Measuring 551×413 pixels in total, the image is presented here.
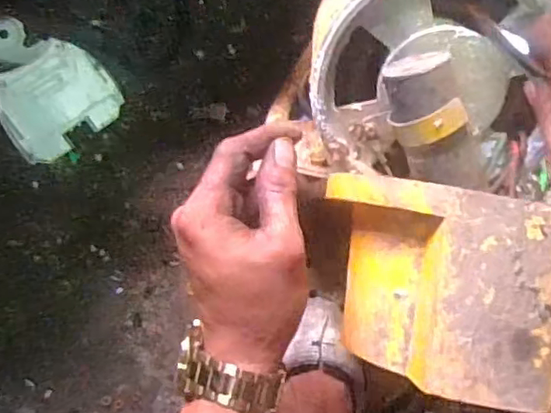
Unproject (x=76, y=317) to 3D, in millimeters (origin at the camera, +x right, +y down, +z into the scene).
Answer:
(-202, 111, 613)

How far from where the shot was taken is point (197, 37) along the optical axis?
23.67 inches

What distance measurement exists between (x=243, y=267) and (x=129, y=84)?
0.362 meters

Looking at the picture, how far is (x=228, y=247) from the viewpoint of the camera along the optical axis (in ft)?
0.989

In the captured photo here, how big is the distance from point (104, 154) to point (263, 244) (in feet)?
1.132

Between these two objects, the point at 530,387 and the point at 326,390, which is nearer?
the point at 530,387

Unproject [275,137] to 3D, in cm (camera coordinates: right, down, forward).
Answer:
(0.0, -3.9, 33.4)

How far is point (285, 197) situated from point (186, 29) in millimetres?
344

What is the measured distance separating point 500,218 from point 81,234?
44.1cm

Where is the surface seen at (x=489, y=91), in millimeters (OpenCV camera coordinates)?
(133, -72, 369)

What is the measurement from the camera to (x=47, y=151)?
1.926 feet

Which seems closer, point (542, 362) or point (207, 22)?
point (542, 362)

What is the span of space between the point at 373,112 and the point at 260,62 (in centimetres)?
26.4

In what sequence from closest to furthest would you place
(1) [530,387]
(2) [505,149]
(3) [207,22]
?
1. (1) [530,387]
2. (2) [505,149]
3. (3) [207,22]

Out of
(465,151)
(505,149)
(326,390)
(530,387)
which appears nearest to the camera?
(530,387)

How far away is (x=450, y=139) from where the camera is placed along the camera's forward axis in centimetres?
34.1

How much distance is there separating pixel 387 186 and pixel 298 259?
5.9cm

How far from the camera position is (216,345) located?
1.067ft

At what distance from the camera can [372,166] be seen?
0.397m

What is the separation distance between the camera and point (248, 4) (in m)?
0.603

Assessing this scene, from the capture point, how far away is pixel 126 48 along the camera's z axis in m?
0.591

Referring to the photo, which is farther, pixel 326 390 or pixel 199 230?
pixel 326 390

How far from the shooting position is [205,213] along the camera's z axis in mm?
310
